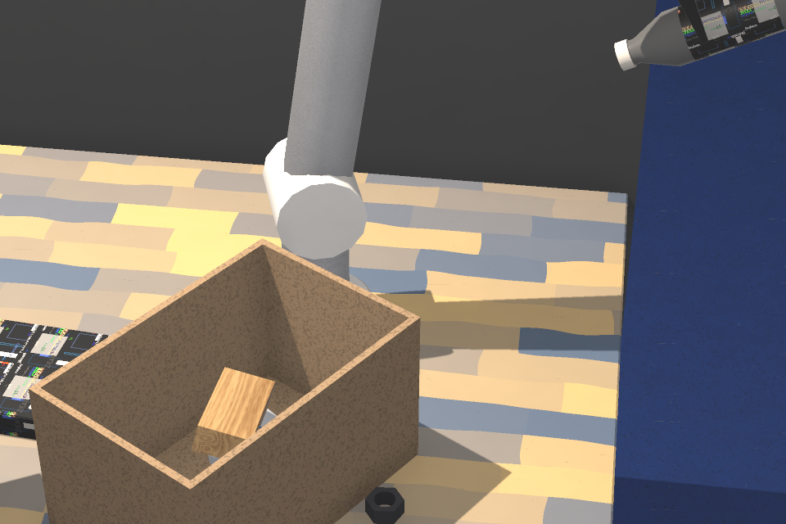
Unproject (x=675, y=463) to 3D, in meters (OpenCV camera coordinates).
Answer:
(0.493, 0.350, 2.977)

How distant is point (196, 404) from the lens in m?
1.693

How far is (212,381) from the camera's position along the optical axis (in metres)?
1.700

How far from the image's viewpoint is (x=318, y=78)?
1.642m

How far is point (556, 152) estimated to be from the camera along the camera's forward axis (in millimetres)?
2043

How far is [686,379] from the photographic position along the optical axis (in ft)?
10.375

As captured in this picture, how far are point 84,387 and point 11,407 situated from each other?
18.3 cm

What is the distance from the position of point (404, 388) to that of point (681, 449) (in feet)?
4.901

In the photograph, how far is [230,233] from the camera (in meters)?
1.990

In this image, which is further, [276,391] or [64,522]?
[276,391]

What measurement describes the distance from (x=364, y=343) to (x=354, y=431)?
0.108 metres

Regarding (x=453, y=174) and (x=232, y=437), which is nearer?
(x=232, y=437)

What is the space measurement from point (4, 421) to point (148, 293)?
10.35 inches

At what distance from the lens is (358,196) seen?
170.5 cm

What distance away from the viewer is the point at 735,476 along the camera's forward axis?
116.16 inches

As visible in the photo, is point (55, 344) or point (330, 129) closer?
point (330, 129)

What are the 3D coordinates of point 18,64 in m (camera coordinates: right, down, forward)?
(-0.455, -0.240, 2.075)

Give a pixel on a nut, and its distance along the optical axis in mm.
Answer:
(384, 512), 1594 mm
